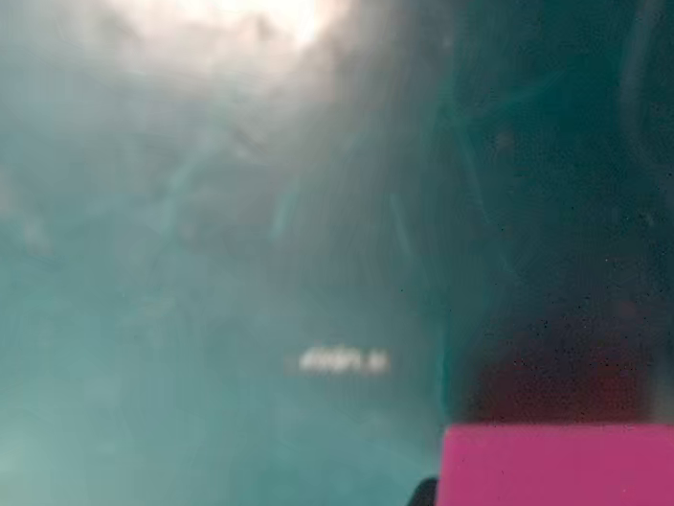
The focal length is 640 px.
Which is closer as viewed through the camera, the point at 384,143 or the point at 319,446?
the point at 384,143

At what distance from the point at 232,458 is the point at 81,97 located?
2.49 inches

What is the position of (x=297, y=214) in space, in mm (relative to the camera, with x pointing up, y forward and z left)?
(4, 77, 4)

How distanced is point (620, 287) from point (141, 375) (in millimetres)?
67

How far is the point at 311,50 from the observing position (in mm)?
62

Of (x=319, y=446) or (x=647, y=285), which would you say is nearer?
(x=647, y=285)

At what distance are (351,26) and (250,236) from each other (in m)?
0.030

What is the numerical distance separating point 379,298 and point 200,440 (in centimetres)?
4.4

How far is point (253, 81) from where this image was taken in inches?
2.61

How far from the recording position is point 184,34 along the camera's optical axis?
0.065m

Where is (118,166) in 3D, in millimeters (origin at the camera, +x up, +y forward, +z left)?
(9, 78, 21)

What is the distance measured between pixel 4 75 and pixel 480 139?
4.5 centimetres

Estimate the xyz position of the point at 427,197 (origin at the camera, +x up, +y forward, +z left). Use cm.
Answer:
(0.6, 7.2, -1.0)

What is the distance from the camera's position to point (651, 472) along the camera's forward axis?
0.076 meters

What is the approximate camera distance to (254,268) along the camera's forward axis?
0.085 metres

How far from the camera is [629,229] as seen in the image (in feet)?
0.223

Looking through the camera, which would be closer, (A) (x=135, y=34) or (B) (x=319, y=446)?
(A) (x=135, y=34)

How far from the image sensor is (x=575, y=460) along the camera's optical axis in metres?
0.079

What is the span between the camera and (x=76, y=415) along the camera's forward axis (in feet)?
0.377

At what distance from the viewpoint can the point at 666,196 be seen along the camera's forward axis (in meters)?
0.064

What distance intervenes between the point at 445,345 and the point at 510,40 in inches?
1.72
